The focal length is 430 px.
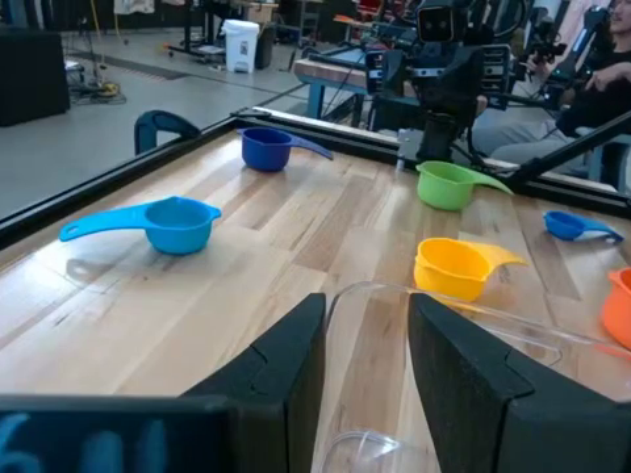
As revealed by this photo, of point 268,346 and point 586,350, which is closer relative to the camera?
point 268,346

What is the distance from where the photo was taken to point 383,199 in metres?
0.605

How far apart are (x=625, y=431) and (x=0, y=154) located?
125.04 inches

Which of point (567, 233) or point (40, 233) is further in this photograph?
point (567, 233)

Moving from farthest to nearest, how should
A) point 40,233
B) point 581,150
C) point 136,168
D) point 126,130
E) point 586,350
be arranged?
point 126,130
point 581,150
point 136,168
point 40,233
point 586,350

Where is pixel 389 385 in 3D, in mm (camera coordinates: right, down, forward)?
(54, 109, 307)

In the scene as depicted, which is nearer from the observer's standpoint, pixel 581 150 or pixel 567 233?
pixel 567 233

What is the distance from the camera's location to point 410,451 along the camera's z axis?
10.36 inches

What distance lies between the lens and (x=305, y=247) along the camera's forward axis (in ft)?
1.518

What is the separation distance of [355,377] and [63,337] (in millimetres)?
212

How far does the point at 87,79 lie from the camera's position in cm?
398.0

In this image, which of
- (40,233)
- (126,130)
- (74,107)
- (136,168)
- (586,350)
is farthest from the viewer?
(74,107)

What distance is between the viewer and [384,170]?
2.343 ft

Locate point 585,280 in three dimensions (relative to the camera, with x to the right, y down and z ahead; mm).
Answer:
(314, 51, 478)

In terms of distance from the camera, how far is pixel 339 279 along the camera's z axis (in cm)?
41.8

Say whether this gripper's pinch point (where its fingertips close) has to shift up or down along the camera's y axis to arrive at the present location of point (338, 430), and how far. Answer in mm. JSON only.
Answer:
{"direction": "down", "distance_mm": 104}

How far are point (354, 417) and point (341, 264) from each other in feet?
0.610

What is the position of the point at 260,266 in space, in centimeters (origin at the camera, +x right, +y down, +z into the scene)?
(-5.3, 2.9, 42.1)

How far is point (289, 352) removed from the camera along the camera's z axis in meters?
0.072

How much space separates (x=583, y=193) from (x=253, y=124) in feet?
1.946

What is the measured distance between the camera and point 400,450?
0.263 metres

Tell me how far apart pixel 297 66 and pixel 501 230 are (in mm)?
1438

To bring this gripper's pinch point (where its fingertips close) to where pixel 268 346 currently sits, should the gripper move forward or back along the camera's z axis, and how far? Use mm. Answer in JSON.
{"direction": "back", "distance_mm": 34}

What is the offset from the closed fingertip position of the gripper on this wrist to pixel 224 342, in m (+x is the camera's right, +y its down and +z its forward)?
(-0.084, 0.060, 0.217)

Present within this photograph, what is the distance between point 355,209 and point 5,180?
2432mm

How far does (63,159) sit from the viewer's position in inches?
103.29

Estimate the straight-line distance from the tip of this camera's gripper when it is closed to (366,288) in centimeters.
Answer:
30.5
